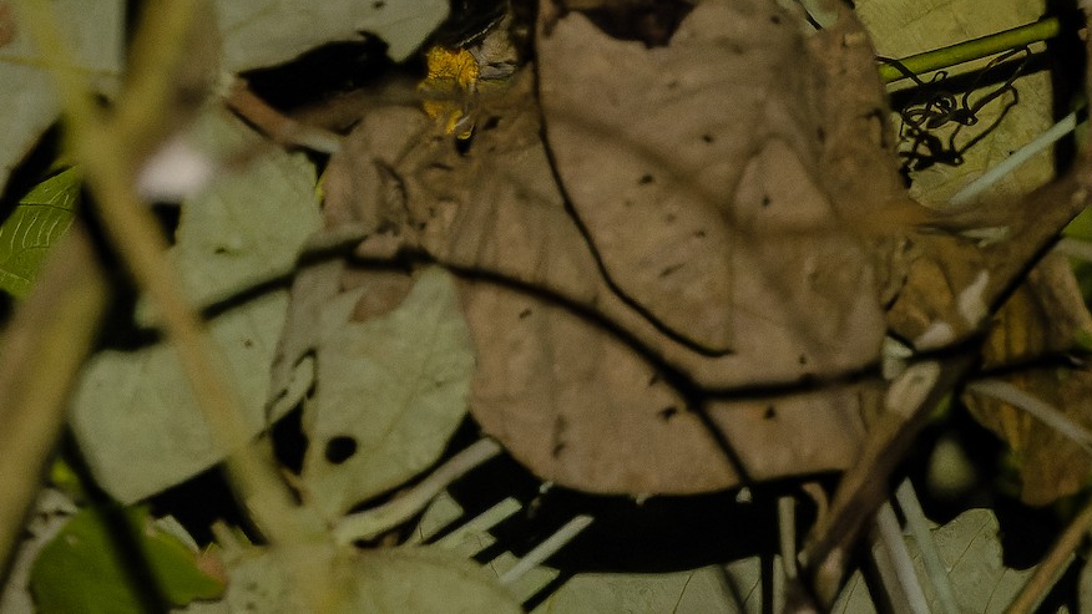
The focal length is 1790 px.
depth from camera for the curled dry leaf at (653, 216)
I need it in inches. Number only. 13.9
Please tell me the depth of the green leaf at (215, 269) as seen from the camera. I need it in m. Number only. 0.361
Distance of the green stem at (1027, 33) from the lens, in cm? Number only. 42.7
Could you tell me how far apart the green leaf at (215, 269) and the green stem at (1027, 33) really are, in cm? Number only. 19.3
